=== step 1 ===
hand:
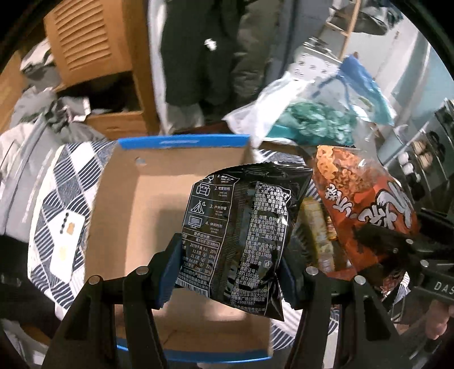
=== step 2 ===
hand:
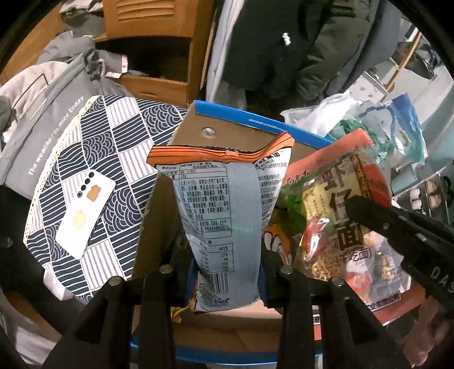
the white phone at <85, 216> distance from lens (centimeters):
22.4
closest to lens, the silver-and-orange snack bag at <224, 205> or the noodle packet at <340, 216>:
silver-and-orange snack bag
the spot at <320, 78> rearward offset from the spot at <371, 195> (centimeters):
23.7
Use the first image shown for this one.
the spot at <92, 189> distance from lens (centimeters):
30.7
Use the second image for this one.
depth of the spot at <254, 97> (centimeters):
65.2
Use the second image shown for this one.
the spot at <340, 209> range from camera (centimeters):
11.0
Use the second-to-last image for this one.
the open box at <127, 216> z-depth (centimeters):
28.3
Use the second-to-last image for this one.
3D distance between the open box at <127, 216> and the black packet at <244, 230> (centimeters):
26.6
